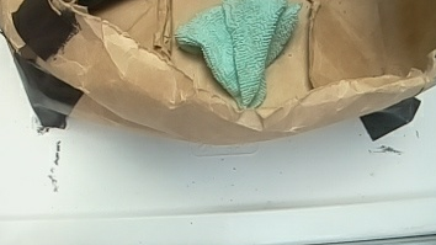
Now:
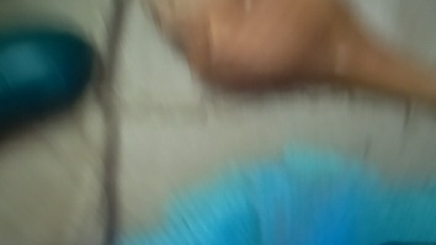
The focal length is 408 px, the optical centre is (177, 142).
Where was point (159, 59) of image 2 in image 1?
out of view
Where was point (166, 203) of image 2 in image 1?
[189, 19]
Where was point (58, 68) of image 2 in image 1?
out of view
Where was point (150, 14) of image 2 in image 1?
out of view
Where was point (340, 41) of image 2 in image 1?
out of view
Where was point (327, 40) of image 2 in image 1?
out of view
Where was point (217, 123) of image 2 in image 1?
out of view
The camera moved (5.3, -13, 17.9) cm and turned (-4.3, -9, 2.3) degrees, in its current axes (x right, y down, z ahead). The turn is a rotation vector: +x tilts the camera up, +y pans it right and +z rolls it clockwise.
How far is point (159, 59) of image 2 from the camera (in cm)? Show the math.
Same point in image 1: out of view, so can't triangulate
Depth ≈ 10.7 cm
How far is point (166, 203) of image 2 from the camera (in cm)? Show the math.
Same point in image 1: (189, 19)
Lens distortion: small
With the camera's turn undone = (189, 19) rotated by (4.3, 9, -2.3) degrees = (249, -19)
Shift in y = -19 − 203 = -222 px
Pixels from centre = -19 − 142 = -161 px
Depth = (focal length × move down − pixels from centre × move ahead) ÷ shift = (408 × (-13) − (-161) × 17.9) ÷ (-222) = (-5304 − (-2881.9)) ÷ (-222) = -2422.1 ÷ (-222) = 10.9 cm
